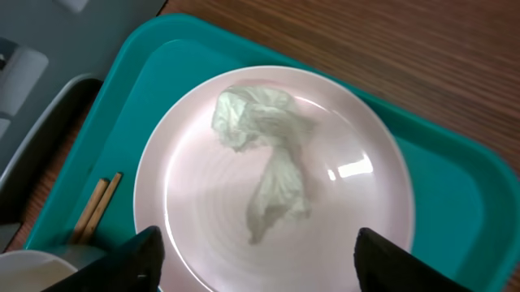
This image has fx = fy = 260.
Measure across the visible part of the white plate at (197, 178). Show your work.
True size ≈ 18.2 cm
Edges: (136, 179), (409, 179)
Size in the image = 409 − 136 = 273 px
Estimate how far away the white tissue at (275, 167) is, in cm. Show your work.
True size ≈ 9.5 cm
Edges: (249, 86), (292, 217)
Size in the image = √((292 − 249)² + (217 − 86)²) = 138 px
Distance from the camera = focal length × true size ÷ size in the image = 260 × 9.5 ÷ 138 = 17.9 cm
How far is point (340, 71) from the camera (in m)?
0.192
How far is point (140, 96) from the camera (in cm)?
22.2
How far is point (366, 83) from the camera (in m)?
0.188
